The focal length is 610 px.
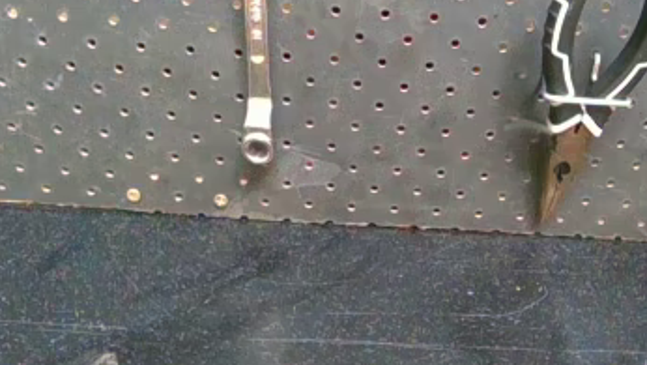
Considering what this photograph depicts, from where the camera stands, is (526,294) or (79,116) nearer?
(526,294)

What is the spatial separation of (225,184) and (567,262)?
0.209 metres

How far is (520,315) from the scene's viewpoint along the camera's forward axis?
0.311 meters

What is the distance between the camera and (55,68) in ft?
1.139

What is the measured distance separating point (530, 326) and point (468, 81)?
13.5 centimetres

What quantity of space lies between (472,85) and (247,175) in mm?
141

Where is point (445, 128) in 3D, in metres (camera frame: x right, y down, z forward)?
(0.071, -0.031, 0.341)

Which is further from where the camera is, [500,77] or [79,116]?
[79,116]

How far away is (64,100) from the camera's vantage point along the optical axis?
0.356 meters

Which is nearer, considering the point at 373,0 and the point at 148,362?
the point at 148,362

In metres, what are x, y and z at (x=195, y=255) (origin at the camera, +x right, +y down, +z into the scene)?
(-0.070, 0.040, 0.352)

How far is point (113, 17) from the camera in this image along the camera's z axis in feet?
1.085

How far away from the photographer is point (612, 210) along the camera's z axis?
1.166 ft

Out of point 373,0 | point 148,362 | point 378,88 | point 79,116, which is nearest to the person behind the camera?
point 148,362

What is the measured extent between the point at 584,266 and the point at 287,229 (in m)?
0.178

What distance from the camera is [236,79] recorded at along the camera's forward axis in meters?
0.341

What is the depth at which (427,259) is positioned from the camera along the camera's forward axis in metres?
0.350

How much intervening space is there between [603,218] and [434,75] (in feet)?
0.465

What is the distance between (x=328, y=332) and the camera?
0.304 metres

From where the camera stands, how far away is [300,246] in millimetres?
360

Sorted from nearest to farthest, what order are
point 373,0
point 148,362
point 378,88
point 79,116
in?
point 148,362
point 373,0
point 378,88
point 79,116

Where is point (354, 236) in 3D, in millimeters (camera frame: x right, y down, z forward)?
(20, 32, 367)

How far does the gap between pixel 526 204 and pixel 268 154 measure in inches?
6.20
